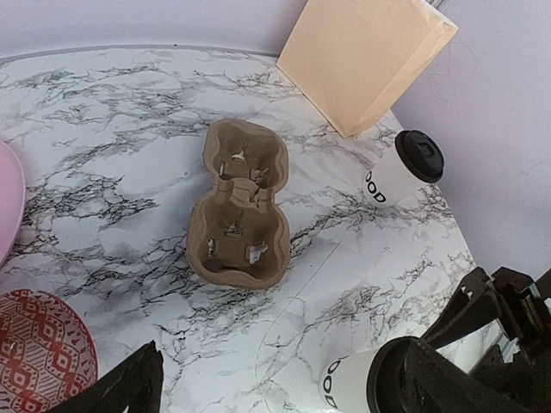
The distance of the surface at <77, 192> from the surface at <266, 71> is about 40.0 cm.
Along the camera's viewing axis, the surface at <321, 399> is 27.6 cm out.
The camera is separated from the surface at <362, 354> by 24.8 cm.
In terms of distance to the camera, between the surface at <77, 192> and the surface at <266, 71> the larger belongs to the surface at <266, 71>.
